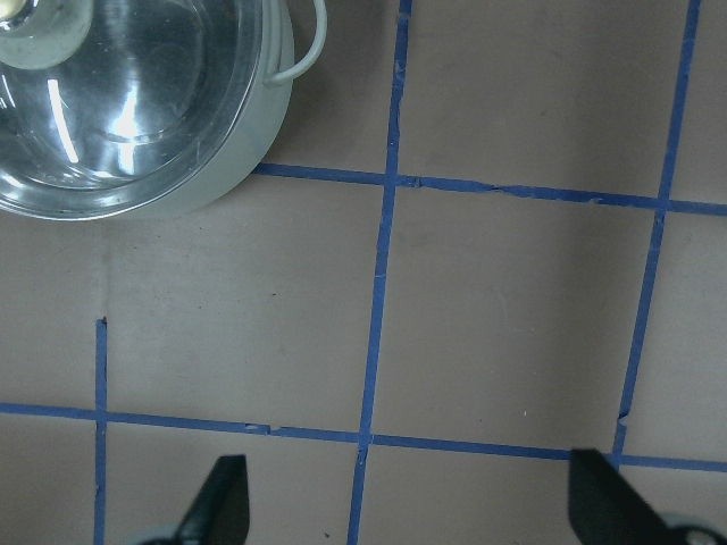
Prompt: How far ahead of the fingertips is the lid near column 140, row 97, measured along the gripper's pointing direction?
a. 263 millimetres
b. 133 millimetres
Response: a.

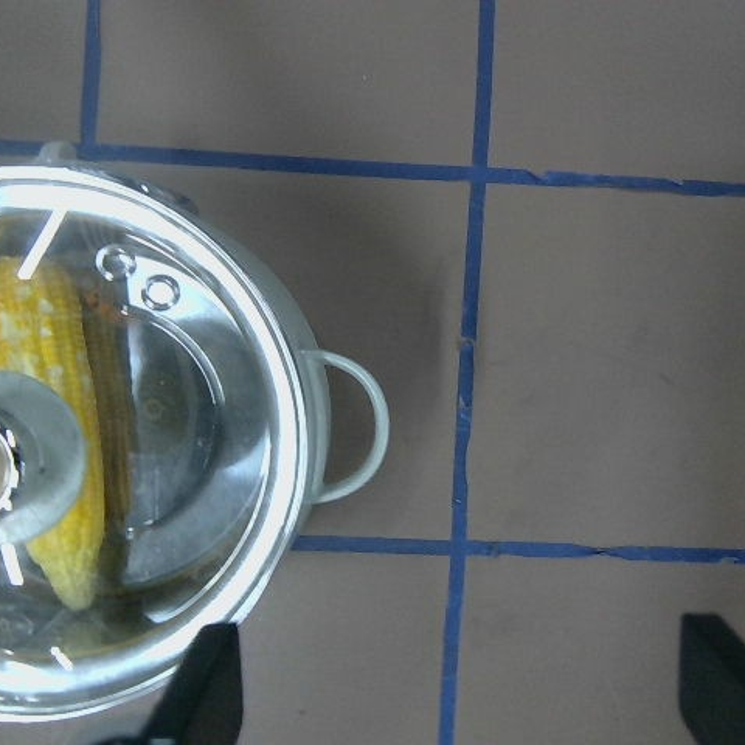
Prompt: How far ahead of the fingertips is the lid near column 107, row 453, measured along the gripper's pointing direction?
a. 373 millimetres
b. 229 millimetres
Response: b.

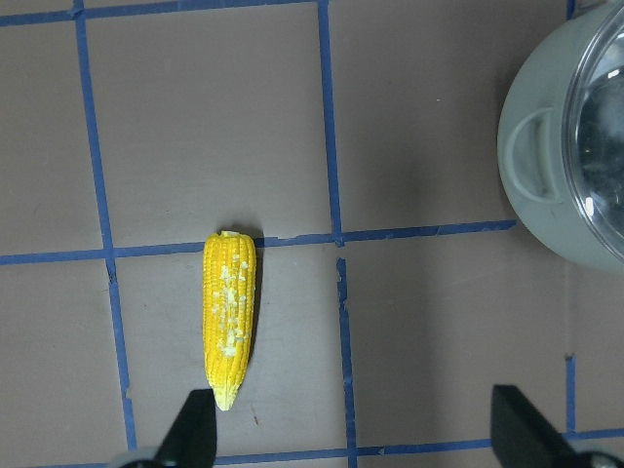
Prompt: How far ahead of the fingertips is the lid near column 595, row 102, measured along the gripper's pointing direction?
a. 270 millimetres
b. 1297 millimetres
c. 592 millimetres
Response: a.

